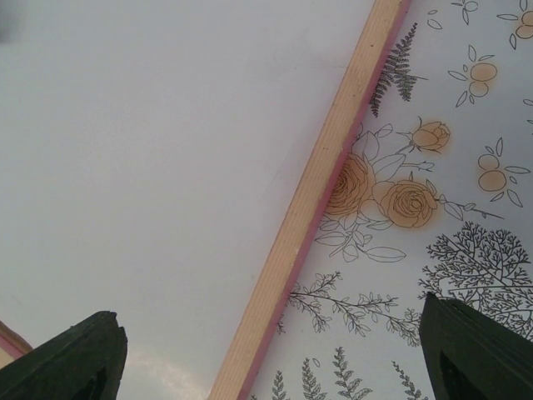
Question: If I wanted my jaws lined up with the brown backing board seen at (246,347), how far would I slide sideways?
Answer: 0.014 m left.

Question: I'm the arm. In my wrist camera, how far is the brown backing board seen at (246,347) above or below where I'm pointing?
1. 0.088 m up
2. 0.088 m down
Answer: 2.

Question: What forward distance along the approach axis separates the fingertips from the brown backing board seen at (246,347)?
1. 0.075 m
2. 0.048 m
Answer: 1.

